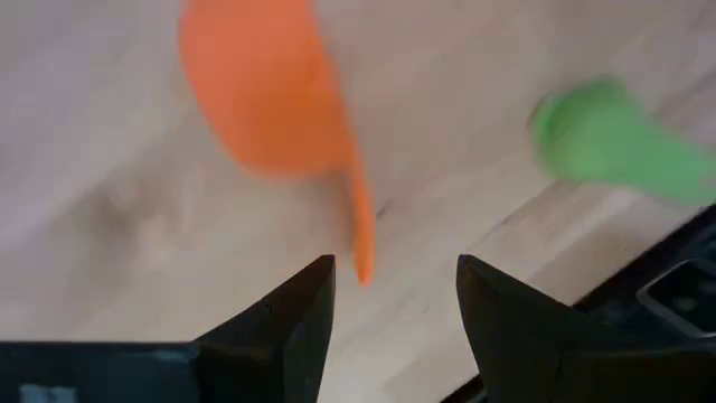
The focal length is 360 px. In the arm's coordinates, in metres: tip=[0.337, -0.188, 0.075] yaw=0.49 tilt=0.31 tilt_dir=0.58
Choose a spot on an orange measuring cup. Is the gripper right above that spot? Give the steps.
Orange measuring cup: at (254, 57)
Going straight down, the gripper lands at: (330, 192)
Error right in the picture ≈ -0.031 m
Error up in the picture ≈ 0.064 m
Picture right, in the arm's axes = (cos(yaw), sin(yaw)) = (cos(0.49), sin(0.49)) = (0.882, 0.471)
Picture up, in the arm's axes = (-sin(yaw), cos(yaw)) = (-0.471, 0.882)
Move = error right × picture right + error up × picture up = -0.031 × (0.882, 0.471) + 0.064 × (-0.471, 0.882) = (-0.057, 0.042) m
Goal = tip + move = (0.337, -0.188) + (-0.057, 0.042) = (0.280, -0.146) m
Distance to move = √((-0.057)² + 0.042²) = 0.071 m
Lined up (within 0.02 m)? 0.071 ≥ 0.02, so no
